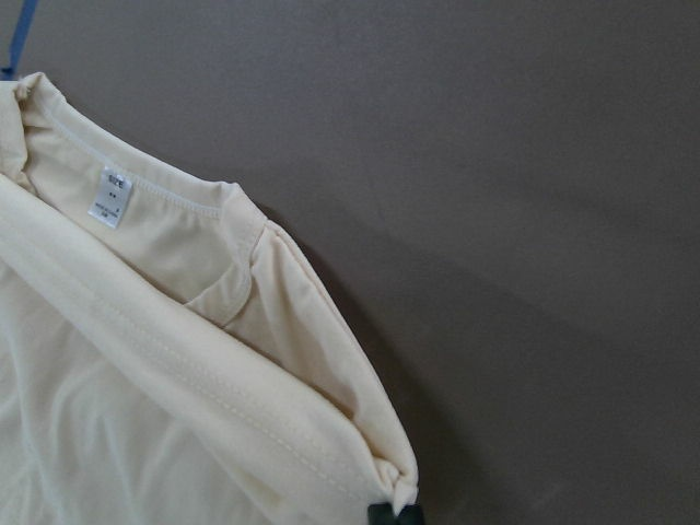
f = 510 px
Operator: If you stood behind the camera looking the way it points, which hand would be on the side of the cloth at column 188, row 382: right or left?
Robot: Left
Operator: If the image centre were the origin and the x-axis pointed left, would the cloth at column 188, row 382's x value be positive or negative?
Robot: Positive
